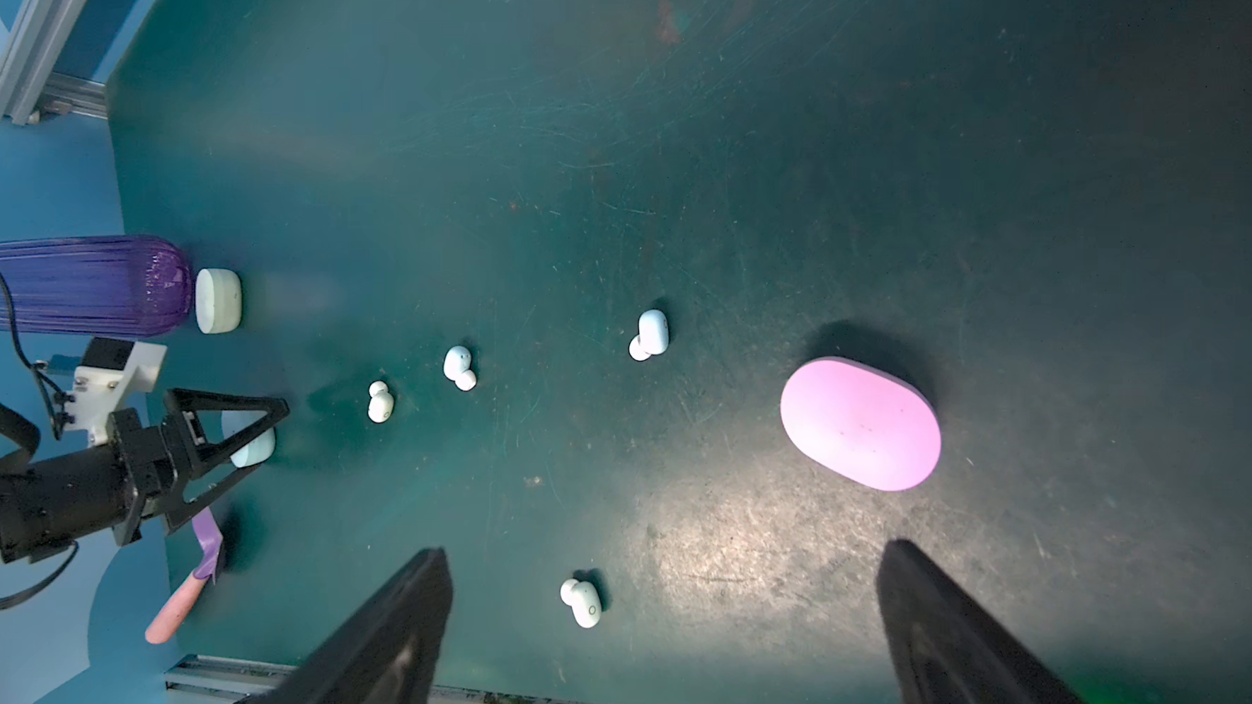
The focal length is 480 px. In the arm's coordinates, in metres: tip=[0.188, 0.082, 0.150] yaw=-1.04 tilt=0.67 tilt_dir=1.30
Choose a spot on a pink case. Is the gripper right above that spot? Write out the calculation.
Pink case: pixel (859, 424)
Where the gripper would land: (794, 439)
Error right in the image ≈ 0.024 m
Error up in the image ≈ 0.009 m
Image right, in the arm's axes = (cos(yaw), sin(yaw)) = (cos(-1.04), sin(-1.04)) = (0.506, -0.862)
Image up, in the arm's axes = (-sin(yaw), cos(yaw)) = (0.862, 0.506)
Move = error right · image right + error up · image up = 0.024 · (0.506, -0.862) + 0.009 · (0.862, 0.506) = (0.020, -0.016) m
Goal = tip + move = (0.188, 0.082) + (0.020, -0.016) = (0.208, 0.066) m
Length of the move = √(0.020² + (-0.016)²) = 0.026 m
Lined up (within 0.02 m)? 0.026 ≥ 0.02, so no
